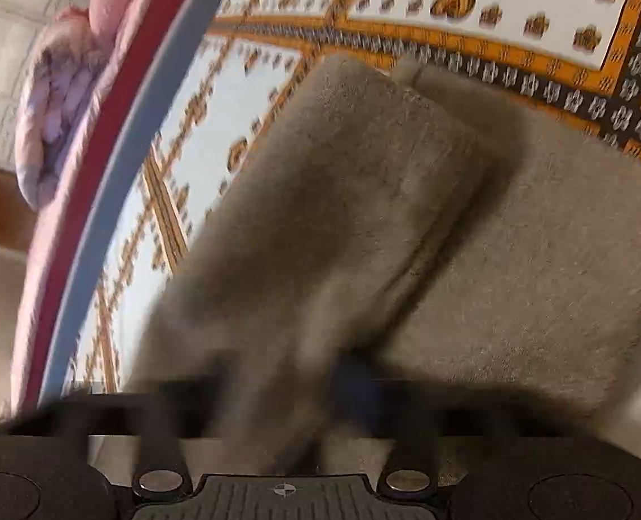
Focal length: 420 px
Tell me how far into the scene the spot at (118, 319) sits, measured from the camera.
=> 17.2 inches, roughly.
Tell me how far into the scene the spot at (569, 301) sits, measured from the camera.
=> 3.5 inches, roughly.
Tell me how far into the scene the spot at (59, 8) sits, measured from the camera.
=> 93.1 inches, roughly.
Tell me how far into the scene the spot at (239, 63) sits, measured from the camera.
=> 13.1 inches, roughly.
Tell me how far into the scene the spot at (547, 62) sits, measured from the camera.
=> 4.6 inches, roughly.
Tell me how far into the scene the spot at (173, 44) sits, measured from the camera.
=> 31.4 inches, roughly.
